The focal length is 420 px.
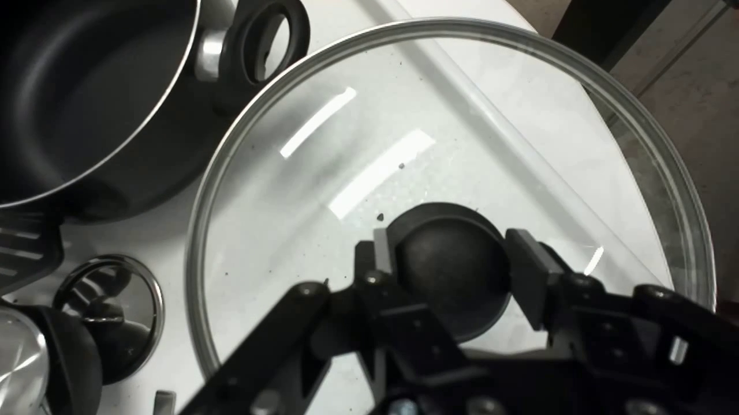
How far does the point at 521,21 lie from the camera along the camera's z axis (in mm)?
346

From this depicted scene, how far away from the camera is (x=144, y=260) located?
1.144 ft

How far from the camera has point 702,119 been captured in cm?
105.4

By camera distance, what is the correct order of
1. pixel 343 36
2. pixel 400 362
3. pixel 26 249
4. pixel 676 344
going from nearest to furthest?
pixel 400 362 → pixel 676 344 → pixel 26 249 → pixel 343 36

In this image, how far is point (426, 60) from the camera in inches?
13.18

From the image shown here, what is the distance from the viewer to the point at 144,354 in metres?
0.327

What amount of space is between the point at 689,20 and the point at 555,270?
4.367 feet

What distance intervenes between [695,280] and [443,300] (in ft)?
0.423

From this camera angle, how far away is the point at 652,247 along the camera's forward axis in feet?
0.966

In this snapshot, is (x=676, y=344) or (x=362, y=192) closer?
(x=676, y=344)

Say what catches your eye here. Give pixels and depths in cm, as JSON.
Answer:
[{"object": "pot", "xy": [92, 104], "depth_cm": 37.8}]

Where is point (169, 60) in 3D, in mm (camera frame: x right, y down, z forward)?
(-179, -133, 377)

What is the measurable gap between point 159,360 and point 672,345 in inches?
13.24

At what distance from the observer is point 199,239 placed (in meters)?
0.209

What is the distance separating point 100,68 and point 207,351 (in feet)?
1.045

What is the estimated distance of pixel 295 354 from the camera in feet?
0.313

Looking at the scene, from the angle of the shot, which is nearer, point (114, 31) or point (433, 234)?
point (433, 234)

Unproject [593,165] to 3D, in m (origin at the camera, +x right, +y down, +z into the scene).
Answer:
(0.164, -0.032, 0.312)
